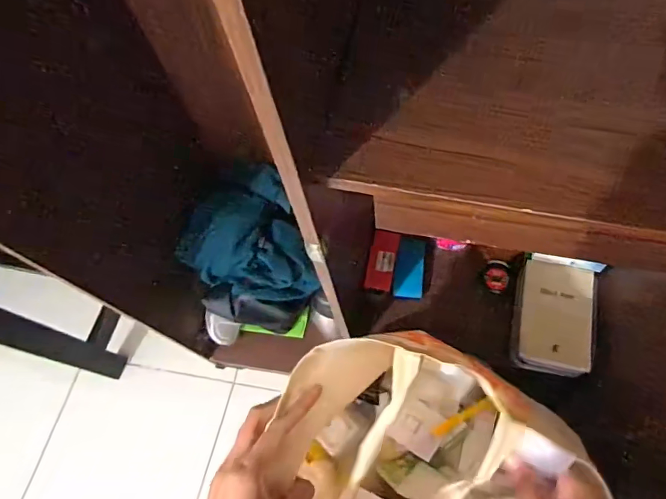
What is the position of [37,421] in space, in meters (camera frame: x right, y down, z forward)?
(-0.886, 0.543, 1.578)

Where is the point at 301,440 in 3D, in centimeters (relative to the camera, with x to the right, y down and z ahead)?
(-2.2, 16.2, 38.7)

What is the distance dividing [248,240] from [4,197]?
38.2 cm

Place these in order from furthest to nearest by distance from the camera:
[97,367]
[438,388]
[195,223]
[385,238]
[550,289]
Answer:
[97,367], [195,223], [385,238], [550,289], [438,388]

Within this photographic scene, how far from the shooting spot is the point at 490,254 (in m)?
0.77

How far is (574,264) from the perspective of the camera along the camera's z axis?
653mm

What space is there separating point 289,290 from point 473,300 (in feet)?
1.24

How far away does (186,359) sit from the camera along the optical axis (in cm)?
137.0

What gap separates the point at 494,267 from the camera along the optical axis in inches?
30.08

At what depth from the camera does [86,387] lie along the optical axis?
1256 mm

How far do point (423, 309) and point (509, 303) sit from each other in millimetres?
147

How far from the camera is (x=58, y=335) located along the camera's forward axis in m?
1.09

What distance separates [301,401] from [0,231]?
46.9cm

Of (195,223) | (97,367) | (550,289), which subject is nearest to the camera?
(550,289)

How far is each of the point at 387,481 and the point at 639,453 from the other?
0.957 ft

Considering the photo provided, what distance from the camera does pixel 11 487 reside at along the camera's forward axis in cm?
147.8

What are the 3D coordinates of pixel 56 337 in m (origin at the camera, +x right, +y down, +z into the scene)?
(-0.567, 0.194, 1.086)

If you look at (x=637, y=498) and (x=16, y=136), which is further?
(x=16, y=136)

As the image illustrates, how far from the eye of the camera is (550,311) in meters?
0.65

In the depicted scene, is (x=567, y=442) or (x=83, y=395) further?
(x=83, y=395)

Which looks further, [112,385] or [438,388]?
[112,385]

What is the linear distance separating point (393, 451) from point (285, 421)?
25.9 cm

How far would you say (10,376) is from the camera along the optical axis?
147.3cm
